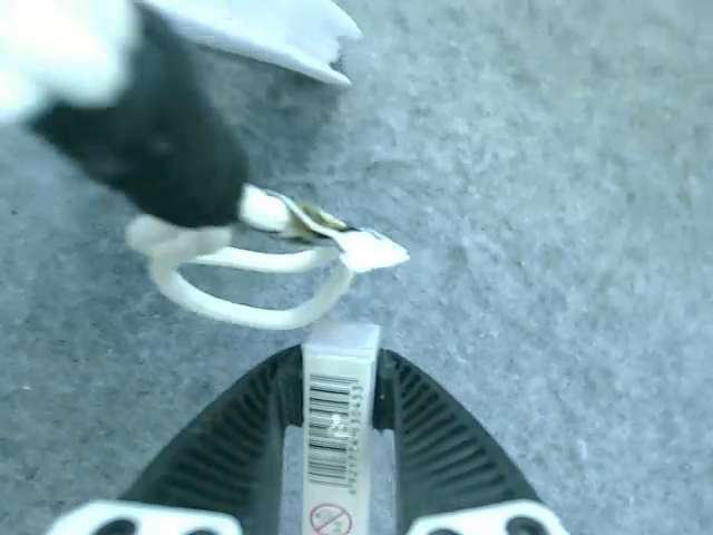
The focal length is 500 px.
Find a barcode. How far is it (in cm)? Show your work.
Position in the image: (328, 431)
Opposite edges: (306, 429), (350, 432)
Apparent size = √((350 - 306)² + (432 - 429)²) = 44 px
Physical size ≈ 1.1 cm
Depth = focal length × physical size / apparent size = 500 × 1.1 / 44 = 12.5 cm
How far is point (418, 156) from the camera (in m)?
0.20
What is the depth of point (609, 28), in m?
0.21
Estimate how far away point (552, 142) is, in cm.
20.7
